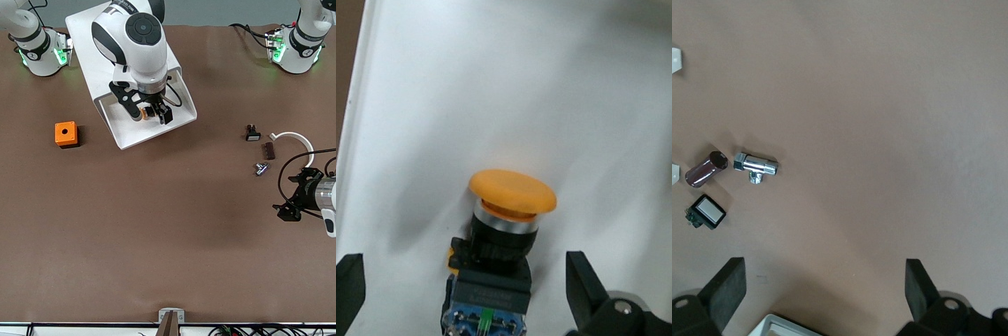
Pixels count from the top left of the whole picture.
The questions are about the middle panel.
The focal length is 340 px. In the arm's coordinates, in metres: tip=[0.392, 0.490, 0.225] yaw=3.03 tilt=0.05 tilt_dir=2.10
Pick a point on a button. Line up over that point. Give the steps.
Button: pixel (508, 220)
Where the gripper would land: (465, 257)
Gap right in the picture ~ 0.020 m
Gap up in the picture ~ 0.023 m
Picture right, in the arm's axes = (cos(yaw), sin(yaw)) = (cos(3.03), sin(3.03)) = (-0.994, 0.111)
Picture up, in the arm's axes = (-sin(yaw), cos(yaw)) = (-0.111, -0.994)
Move = gap right * picture right + gap up * picture up = 0.020 * (-0.994, 0.111) + 0.023 * (-0.111, -0.994) = (-0.022, -0.021) m
New position = tip + move = (0.392, 0.490) + (-0.022, -0.021) = (0.370, 0.469) m
Distance to move = sqrt((-0.022)**2 + (-0.021)**2) = 0.030 m
Lined up before the move (within 0.02 m)? 0.030 >= 0.02, so no
